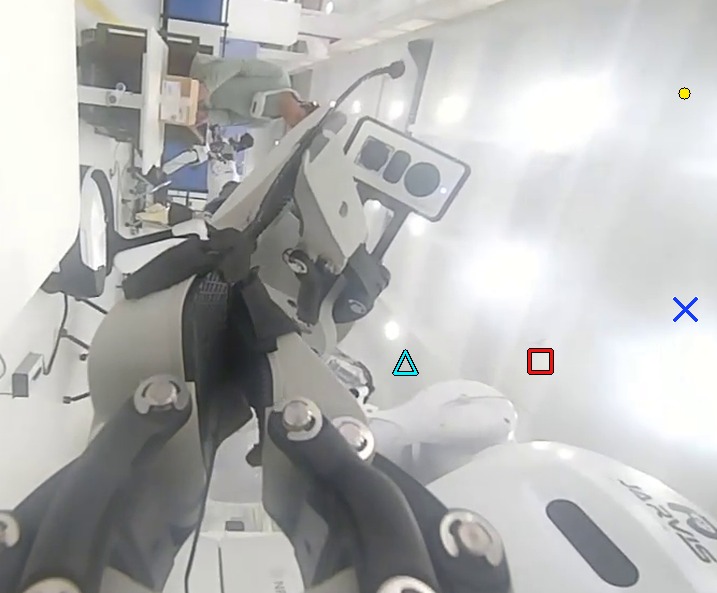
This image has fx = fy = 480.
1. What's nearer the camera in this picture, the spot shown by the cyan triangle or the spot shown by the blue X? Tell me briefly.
The spot shown by the blue X is nearer.
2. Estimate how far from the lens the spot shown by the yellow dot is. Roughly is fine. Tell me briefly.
That's 4.5 metres.
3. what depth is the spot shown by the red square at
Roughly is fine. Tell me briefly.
Close to 5.3 metres.
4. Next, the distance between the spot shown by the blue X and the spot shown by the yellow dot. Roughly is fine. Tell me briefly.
It's about 1.7 metres.
